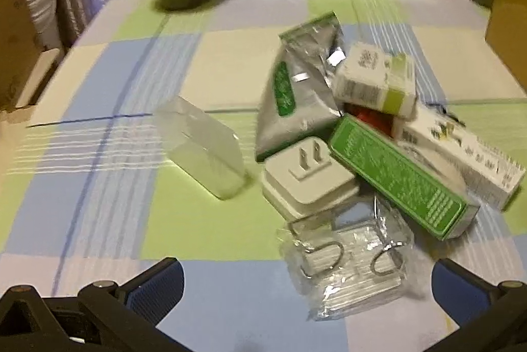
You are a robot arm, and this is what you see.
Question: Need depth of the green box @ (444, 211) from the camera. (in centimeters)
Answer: 24.0

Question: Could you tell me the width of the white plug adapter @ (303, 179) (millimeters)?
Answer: 62

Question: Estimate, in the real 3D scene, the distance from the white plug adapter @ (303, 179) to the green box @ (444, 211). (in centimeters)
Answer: 10.7

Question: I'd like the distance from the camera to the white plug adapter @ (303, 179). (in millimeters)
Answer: 286

